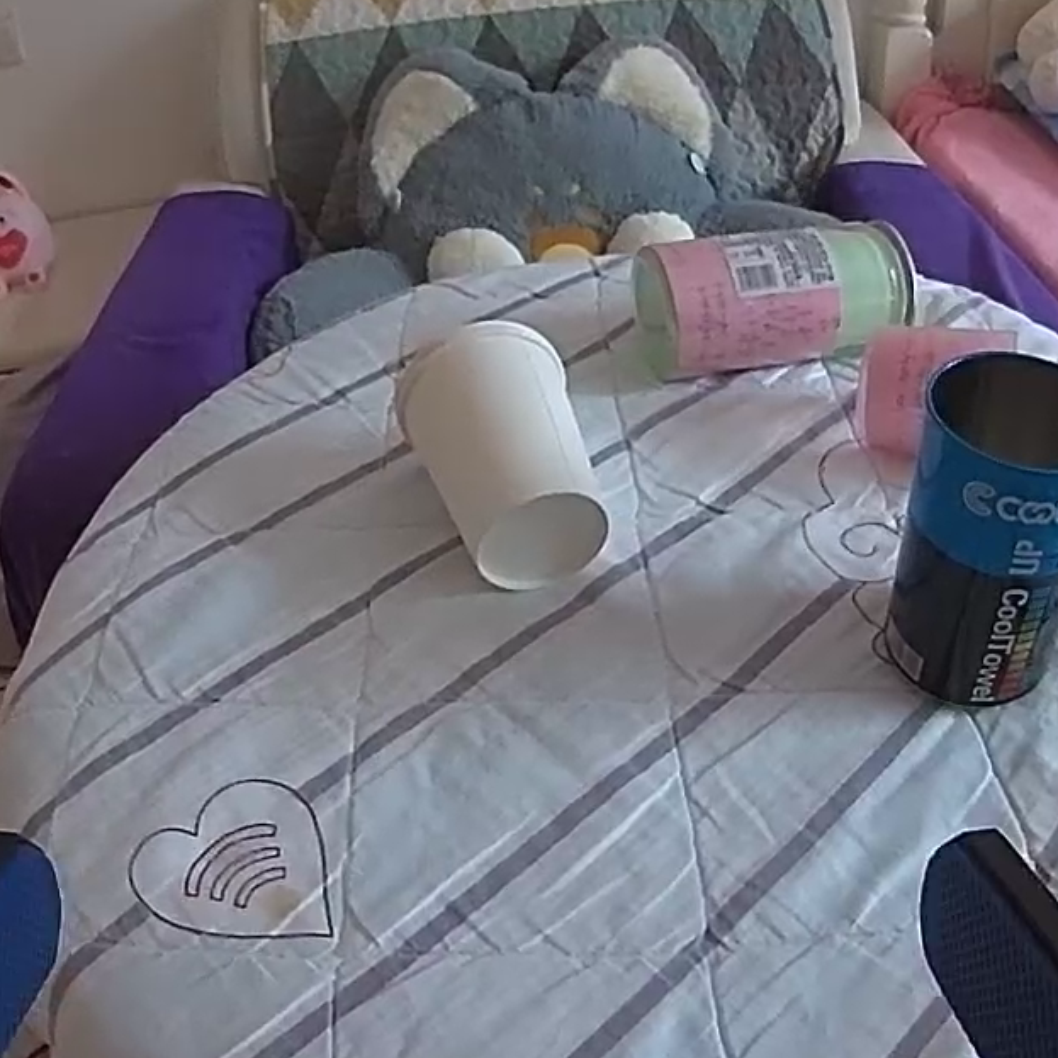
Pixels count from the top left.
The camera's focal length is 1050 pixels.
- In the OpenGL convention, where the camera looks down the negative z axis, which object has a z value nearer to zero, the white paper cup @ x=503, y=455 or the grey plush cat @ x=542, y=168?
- the white paper cup
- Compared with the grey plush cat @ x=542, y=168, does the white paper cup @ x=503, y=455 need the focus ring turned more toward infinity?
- no
